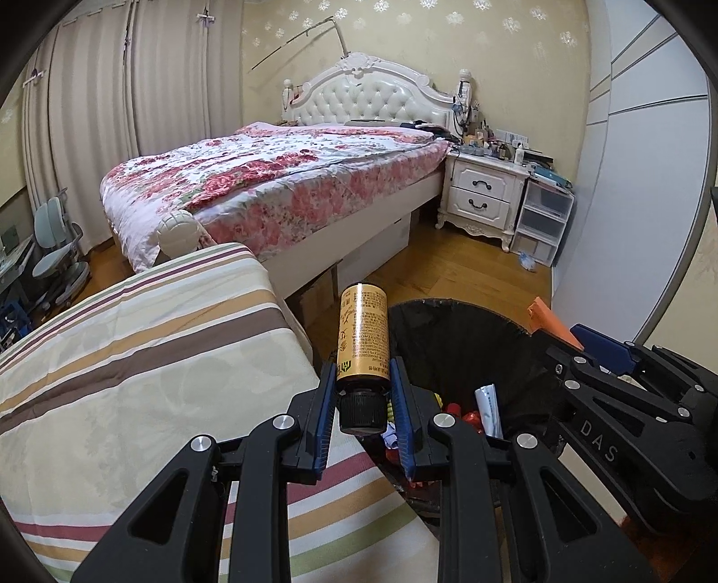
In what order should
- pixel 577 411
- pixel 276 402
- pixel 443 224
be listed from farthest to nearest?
1. pixel 443 224
2. pixel 276 402
3. pixel 577 411

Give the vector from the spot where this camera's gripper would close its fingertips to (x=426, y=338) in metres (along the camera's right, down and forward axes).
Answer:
(0.084, 0.015, 0.229)

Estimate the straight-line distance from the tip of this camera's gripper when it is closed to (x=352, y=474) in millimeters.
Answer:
64

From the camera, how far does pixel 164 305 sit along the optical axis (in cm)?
23.7

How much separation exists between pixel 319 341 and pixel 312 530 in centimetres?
95.2

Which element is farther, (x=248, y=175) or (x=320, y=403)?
(x=248, y=175)

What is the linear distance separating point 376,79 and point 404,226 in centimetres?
142.3

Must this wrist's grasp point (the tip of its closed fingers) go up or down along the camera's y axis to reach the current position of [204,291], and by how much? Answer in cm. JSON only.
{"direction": "up", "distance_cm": 4.5}

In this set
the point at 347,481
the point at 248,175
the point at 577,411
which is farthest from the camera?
the point at 248,175

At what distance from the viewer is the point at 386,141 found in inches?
46.91

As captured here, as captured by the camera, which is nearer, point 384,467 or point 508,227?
point 384,467

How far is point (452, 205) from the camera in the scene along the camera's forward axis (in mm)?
1670

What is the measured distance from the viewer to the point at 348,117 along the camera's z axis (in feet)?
6.643

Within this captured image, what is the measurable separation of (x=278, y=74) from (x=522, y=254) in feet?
9.822

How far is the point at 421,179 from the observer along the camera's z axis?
138.9 cm

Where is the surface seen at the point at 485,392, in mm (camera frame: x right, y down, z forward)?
(166, 124, 334)

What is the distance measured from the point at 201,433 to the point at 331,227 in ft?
2.740

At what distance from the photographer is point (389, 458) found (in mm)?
259

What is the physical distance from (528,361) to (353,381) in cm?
29.5

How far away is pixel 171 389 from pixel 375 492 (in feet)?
0.531

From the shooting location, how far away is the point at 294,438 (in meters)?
0.073

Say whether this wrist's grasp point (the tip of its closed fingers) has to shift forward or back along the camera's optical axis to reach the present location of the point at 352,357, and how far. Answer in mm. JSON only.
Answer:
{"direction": "back", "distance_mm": 18}

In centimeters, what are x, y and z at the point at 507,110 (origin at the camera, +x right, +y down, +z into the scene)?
(103.5, -137.0, 141.8)

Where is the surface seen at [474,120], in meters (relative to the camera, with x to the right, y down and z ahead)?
(0.814, -1.319, 1.573)

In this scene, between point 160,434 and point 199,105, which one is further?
point 199,105

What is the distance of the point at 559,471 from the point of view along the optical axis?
47mm

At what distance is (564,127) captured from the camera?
1233 mm
